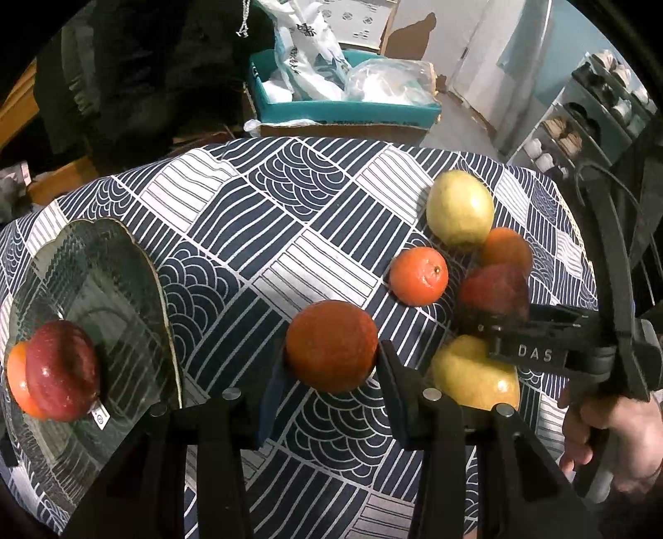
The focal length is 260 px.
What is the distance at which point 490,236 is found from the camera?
0.21m

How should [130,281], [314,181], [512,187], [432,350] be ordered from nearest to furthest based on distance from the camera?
[130,281], [432,350], [314,181], [512,187]

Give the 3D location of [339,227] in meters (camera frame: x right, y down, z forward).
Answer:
(0.008, -0.043, 0.211)

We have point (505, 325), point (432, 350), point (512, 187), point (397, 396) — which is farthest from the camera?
point (512, 187)

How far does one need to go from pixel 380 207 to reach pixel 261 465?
0.23 m

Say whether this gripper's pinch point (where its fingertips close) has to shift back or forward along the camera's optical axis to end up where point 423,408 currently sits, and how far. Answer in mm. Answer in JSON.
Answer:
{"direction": "back", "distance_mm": 62}

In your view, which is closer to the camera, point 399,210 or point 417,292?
point 417,292

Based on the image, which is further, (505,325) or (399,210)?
(399,210)

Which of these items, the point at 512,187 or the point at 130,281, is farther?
the point at 512,187

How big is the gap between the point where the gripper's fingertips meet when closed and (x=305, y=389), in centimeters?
4.2

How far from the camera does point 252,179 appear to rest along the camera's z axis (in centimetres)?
19.9

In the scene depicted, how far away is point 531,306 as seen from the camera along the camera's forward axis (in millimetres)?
177

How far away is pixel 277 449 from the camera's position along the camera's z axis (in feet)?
0.41

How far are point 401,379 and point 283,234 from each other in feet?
0.47

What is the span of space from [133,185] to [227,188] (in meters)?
0.10

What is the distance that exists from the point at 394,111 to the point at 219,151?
1.067 ft

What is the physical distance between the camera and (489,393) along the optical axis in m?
0.13

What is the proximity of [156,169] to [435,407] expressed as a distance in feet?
0.87

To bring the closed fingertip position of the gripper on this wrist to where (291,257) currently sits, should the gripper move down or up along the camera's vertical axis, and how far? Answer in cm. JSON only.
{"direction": "up", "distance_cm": 5.1}

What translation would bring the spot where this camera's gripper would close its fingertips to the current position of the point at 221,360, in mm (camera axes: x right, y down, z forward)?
(-65, 14, 7)

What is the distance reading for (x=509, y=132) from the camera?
3.215ft

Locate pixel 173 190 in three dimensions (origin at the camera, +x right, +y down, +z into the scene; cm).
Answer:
(-13.6, -7.7, 18.1)

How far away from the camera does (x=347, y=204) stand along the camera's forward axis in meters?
0.22

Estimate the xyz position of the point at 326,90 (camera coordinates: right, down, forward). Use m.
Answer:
(-0.005, -0.333, 0.357)

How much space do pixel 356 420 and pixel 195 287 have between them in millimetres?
139

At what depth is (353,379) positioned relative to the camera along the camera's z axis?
10.4cm

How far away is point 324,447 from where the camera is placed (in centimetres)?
13.5
